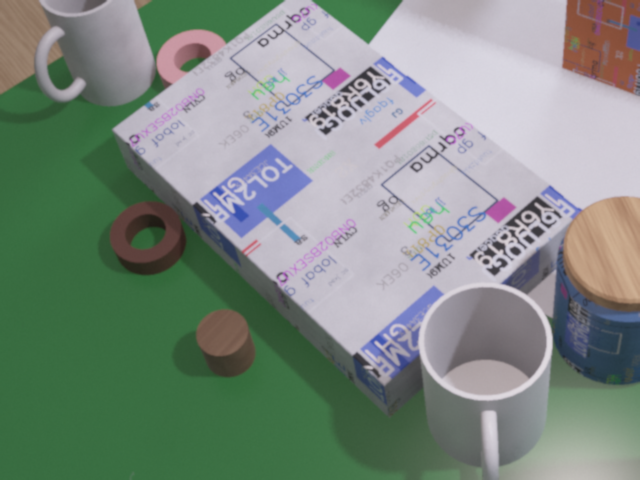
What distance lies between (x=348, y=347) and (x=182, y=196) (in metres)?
0.181

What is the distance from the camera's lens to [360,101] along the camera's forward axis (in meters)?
0.981

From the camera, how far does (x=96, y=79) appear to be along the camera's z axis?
104.7 cm

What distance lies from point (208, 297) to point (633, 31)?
375 millimetres

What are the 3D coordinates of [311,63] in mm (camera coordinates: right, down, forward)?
(-7, -138, 1006)

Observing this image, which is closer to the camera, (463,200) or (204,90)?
(463,200)

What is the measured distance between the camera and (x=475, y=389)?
89.7cm

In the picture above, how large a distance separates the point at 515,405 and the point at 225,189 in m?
0.284

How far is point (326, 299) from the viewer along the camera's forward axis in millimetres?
892

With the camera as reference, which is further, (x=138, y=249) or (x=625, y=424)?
(x=138, y=249)

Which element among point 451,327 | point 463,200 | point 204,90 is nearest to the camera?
point 451,327

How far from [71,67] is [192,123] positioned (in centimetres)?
13.2

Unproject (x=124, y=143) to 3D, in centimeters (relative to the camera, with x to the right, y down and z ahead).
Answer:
(-15.1, -7.4, 99.2)

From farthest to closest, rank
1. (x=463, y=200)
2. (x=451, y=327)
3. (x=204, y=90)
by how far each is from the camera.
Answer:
(x=204, y=90), (x=463, y=200), (x=451, y=327)

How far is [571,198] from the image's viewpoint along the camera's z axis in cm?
97.5

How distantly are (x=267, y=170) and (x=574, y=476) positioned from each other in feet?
1.022

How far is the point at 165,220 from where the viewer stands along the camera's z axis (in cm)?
98.5

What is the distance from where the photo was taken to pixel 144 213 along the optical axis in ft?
3.251

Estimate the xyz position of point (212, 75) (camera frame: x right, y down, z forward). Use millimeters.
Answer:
(-85, -129, 1012)

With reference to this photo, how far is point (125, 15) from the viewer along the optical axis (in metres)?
1.011

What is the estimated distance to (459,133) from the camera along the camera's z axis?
3.131 ft

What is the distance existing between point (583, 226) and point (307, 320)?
0.669 ft
